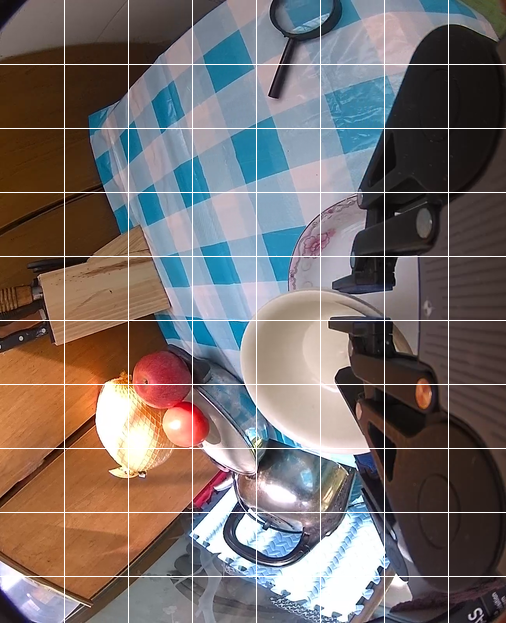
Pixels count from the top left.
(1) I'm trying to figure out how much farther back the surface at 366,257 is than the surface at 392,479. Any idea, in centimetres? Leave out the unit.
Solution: 3.6
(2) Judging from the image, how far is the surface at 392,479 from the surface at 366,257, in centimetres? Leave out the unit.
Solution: 7.1
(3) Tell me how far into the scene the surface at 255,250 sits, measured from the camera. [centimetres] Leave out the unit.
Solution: 31.6
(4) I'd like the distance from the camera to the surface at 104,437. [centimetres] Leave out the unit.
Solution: 38.4
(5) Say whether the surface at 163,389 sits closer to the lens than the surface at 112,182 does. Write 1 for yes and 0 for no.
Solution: 1
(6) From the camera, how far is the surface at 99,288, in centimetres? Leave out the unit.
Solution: 39.1
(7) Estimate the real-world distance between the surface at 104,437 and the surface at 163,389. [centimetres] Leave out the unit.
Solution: 17.1
